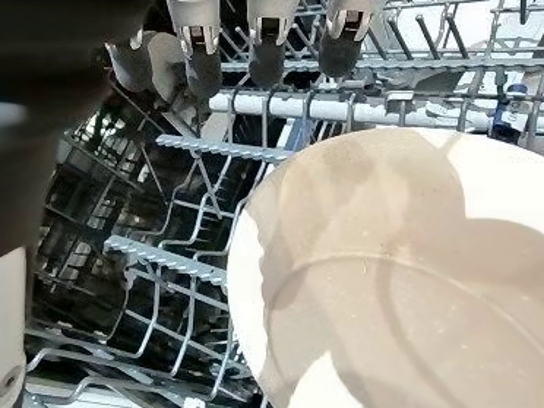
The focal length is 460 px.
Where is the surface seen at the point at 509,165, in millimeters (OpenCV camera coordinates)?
(77, -12, 165)

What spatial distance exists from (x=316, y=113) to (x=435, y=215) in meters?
0.20

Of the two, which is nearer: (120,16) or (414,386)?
(120,16)

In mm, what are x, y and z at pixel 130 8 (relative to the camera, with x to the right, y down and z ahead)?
(-19, -26, 59)

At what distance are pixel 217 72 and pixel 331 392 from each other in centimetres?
15.8

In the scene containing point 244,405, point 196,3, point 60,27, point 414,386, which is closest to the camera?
point 60,27

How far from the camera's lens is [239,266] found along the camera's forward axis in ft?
0.81

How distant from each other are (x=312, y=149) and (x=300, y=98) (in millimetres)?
165

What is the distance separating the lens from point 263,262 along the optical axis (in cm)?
23.4

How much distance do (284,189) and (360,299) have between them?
0.06m

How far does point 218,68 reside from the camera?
0.613ft

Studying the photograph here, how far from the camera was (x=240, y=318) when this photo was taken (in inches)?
9.87

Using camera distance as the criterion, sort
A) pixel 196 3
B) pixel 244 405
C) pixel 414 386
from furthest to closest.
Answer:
pixel 244 405 > pixel 414 386 > pixel 196 3

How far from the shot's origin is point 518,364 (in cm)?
18.0

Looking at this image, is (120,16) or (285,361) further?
(285,361)

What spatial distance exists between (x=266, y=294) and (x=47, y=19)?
20.2 centimetres

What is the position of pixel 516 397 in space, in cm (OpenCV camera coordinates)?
(8.8, 7.1, 18.3)

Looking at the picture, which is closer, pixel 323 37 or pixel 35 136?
pixel 35 136

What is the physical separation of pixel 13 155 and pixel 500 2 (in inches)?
16.18

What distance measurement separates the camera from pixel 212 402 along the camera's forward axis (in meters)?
0.32

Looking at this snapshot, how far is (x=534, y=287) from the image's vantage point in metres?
0.17

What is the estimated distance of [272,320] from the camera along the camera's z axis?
23.7 cm

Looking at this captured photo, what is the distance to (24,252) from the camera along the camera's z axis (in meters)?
0.06
